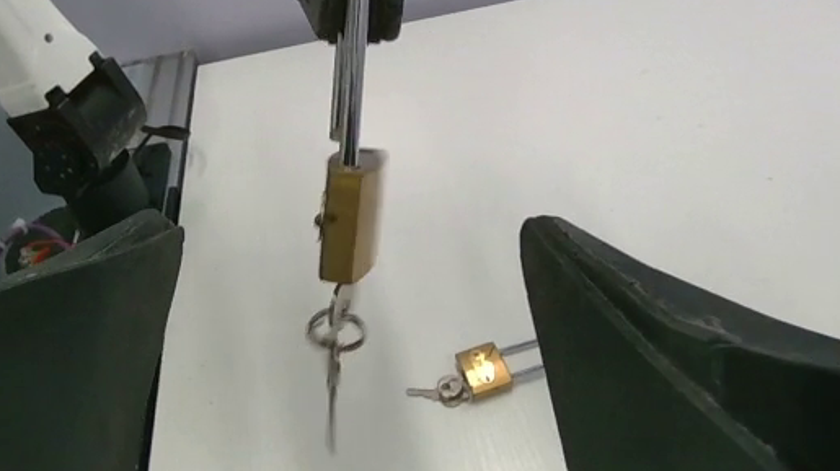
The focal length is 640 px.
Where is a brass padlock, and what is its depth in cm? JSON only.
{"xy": [348, 224], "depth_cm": 13.6}
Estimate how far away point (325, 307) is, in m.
0.458
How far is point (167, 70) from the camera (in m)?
0.759
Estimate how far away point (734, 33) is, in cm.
64.3
